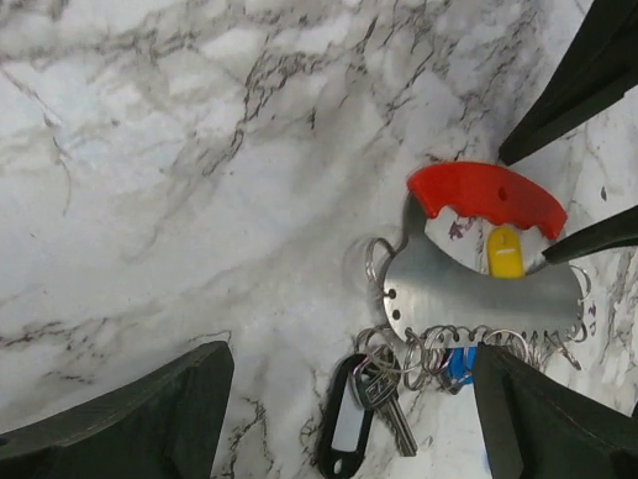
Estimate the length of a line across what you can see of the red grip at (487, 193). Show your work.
Physical size ≈ 2.7 cm
Edge pixels: (483, 217), (493, 164)
Size in pixels = sqrt((493 - 483)^2 + (217 - 164)^2) = 54 px
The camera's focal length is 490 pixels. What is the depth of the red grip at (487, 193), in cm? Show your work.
Distance from the camera = focal length * physical size / size in pixels = 490 * 2.7 / 54 = 24.5 cm
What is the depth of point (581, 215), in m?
0.30
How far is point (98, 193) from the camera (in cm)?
13.5
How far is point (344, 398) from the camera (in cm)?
18.6
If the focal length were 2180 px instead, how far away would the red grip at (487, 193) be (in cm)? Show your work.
Distance from the camera = focal length * physical size / size in pixels = 2180 * 2.7 / 54 = 109.0 cm
